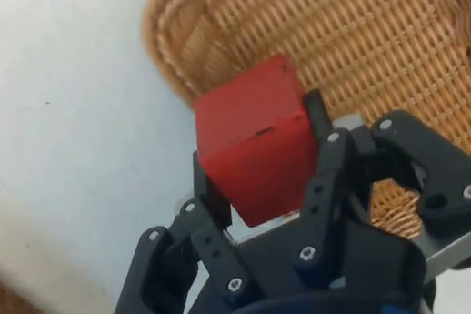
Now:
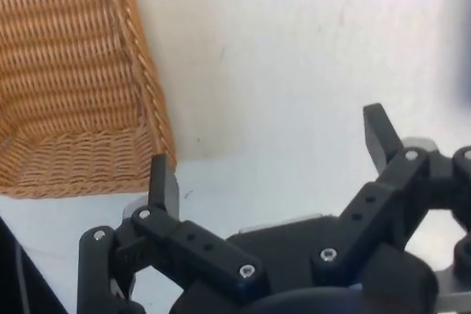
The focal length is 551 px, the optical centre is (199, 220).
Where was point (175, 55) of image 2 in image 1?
[68, 306]
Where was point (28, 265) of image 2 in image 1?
out of view
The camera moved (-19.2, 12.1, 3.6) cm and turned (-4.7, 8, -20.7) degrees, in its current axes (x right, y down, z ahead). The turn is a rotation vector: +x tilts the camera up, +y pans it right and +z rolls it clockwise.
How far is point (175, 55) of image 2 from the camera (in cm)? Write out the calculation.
Same point in image 1: (68, 306)
Lens distortion: small
Corrected for the turn = (68, 306) rotated by (4.7, -8, 20.7) degrees = (-29, 196)
Disparity in x = -29 − 175 = -204 px
Pixels from centre = -29 − 199 = -228 px
Depth = (focal length × move right − pixels from centre × move ahead) ÷ disparity = (551 × (-19.2) − (-228) × 3.6) ÷ (-204) = (-10579.2 − (-820.8)) ÷ (-204) = -9758.4 ÷ (-204) = 47.8 cm
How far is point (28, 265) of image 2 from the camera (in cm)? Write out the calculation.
Same point in image 1: out of view, so can't triangulate
Depth ≈ 72.5 cm
